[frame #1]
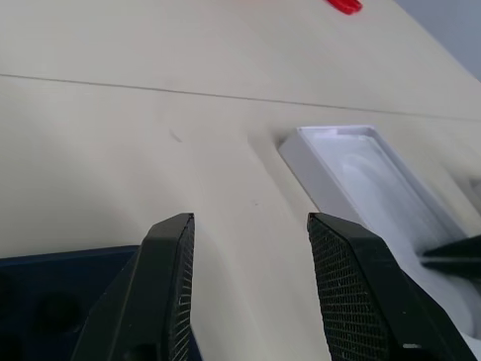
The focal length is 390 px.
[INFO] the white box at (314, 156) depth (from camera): 230 mm
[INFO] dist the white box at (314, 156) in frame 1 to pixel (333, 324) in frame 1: 153 mm
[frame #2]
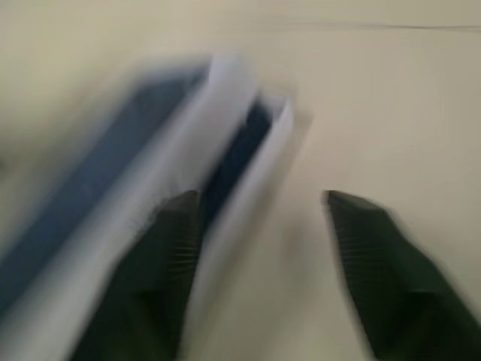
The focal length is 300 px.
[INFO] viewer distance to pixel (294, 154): 154 mm
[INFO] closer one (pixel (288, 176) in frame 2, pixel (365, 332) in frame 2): pixel (365, 332) in frame 2
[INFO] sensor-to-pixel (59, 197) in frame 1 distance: 149 mm
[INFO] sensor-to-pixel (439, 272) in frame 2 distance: 63 mm
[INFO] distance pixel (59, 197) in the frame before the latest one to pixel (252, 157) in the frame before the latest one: 117 mm
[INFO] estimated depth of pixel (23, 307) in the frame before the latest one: 108 mm
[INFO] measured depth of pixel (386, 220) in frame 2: 73 mm
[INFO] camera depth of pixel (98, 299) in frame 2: 63 mm
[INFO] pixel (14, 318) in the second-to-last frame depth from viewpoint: 105 mm
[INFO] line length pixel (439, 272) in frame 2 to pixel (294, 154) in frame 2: 97 mm
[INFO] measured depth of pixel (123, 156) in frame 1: 181 mm
